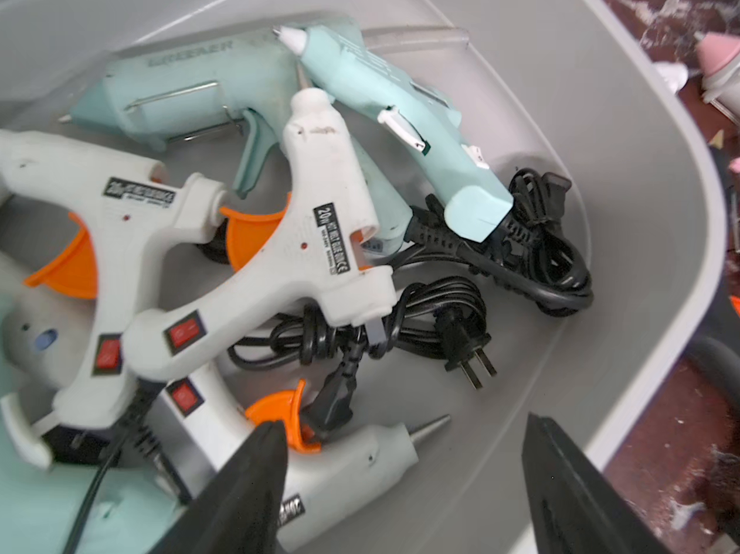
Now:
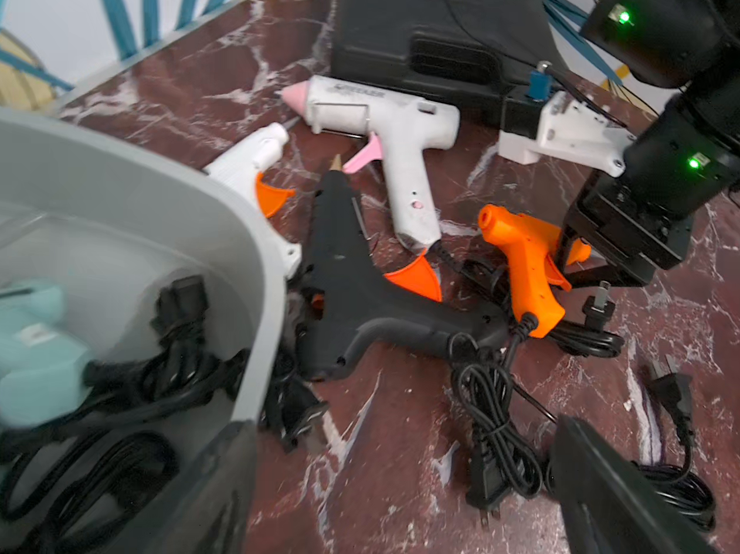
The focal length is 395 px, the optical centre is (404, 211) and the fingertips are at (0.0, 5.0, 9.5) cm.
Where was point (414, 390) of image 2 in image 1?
[685, 424]
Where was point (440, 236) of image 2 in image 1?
out of view
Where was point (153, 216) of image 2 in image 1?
[567, 102]
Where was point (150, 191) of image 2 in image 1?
[603, 81]
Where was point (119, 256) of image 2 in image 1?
[494, 112]
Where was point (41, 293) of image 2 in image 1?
[451, 112]
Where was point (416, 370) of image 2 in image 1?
[696, 407]
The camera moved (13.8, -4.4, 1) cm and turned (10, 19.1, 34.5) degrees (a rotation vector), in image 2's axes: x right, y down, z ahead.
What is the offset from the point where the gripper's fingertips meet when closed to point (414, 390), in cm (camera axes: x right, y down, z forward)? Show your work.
In image 1: (685, 424)
Lens distortion: small
Without the rotation = (685, 424) rotated by (-10, -19.1, -34.5) degrees = (612, 321)
Disparity in x = 612 - 414 = 198 px
Pixels from centre = 612 - 404 = 208 px
Depth = (focal length × move right - pixels from centre × move ahead) / disparity = (395 × 13.8 - 208 × 1) / 198 = (5451 - 208) / 198 = 5243 / 198 = 26.5 cm
Right of the camera ≈ 0.6 cm
Down from the camera ≈ 11.3 cm
Offset = (right, down, depth) - fingertips = (0.6, 11.3, 26.5) - (0.0, 5.0, 9.5) = (0.6, 6.3, 17.0) cm
Between the fingers? no
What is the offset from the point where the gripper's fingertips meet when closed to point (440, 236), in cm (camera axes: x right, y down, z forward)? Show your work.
In image 1: out of view, so can't triangulate
Estimated depth ≈ 31.7 cm
Right of the camera = (x - centre x) × depth / focal length = (440 - 404) × 31.7 / 395 = 2.9 cm
Down from the camera = (y - centre y) × depth / focal length = (236 - 211) × 31.7 / 395 = 2.0 cm
Offset = (right, down, depth) - fingertips = (2.9, 2.0, 31.7) - (0.0, 5.0, 9.5) = (2.9, -3.0, 22.2) cm
Between the fingers? no
